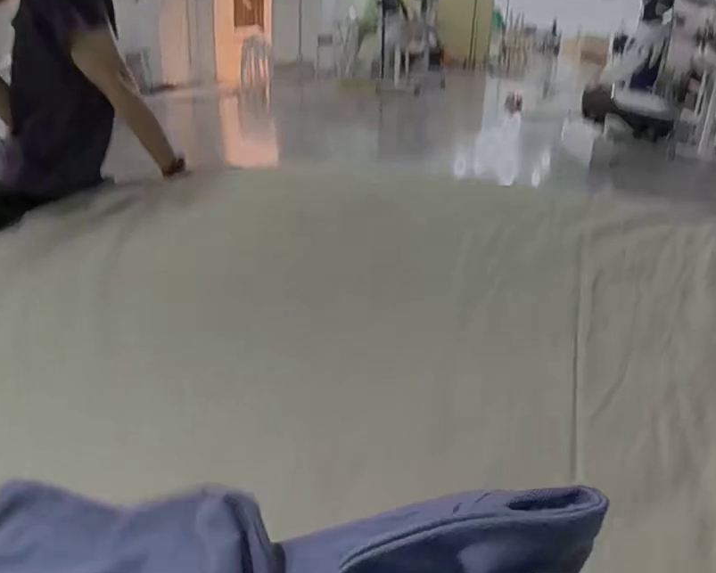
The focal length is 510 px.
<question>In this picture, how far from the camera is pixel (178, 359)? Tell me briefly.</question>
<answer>From the lens, pixel (178, 359) is about 48.3 cm away.</answer>
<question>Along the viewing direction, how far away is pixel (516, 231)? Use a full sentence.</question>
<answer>From the viewpoint of this photo, pixel (516, 231) is 75.1 cm away.</answer>
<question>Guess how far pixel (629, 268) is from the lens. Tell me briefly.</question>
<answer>Measured from the camera, pixel (629, 268) is 62.7 cm away.</answer>
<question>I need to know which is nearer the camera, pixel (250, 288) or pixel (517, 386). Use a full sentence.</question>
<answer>Of pixel (517, 386) and pixel (250, 288), the one nearer the lens is pixel (517, 386).</answer>
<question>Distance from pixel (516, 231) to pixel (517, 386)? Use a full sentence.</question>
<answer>Taking depth into account, pixel (517, 386) and pixel (516, 231) are 39.8 cm apart.</answer>
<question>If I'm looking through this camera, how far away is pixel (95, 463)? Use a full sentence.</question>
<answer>As far as I can tell, pixel (95, 463) is 36.0 cm from the camera.</answer>
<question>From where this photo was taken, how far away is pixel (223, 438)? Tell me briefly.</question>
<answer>The depth of pixel (223, 438) is 37.7 cm.</answer>
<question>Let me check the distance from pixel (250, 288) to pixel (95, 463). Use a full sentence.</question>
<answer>The real-world distance between pixel (250, 288) and pixel (95, 463) is approximately 29.5 cm.</answer>
